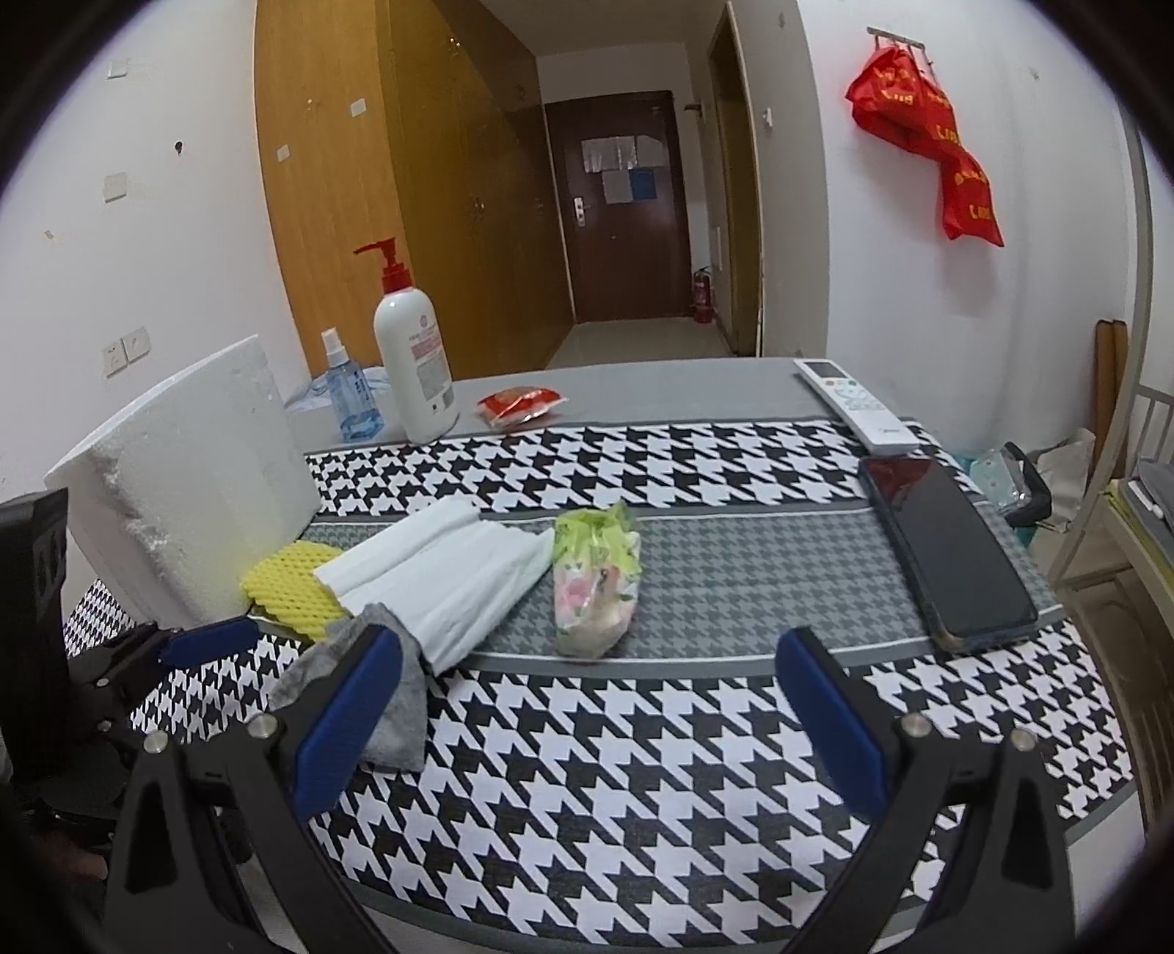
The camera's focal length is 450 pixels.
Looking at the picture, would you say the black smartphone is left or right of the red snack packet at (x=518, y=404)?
right
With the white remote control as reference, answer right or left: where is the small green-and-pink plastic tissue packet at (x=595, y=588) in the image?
left
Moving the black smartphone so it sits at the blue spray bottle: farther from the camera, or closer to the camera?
farther
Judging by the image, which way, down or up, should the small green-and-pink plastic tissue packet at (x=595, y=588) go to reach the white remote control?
up
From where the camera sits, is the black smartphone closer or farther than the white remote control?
closer
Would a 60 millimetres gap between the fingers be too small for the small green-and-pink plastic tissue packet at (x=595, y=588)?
no
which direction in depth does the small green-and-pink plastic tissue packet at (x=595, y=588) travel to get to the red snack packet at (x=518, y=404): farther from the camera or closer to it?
farther
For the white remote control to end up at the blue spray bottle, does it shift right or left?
left
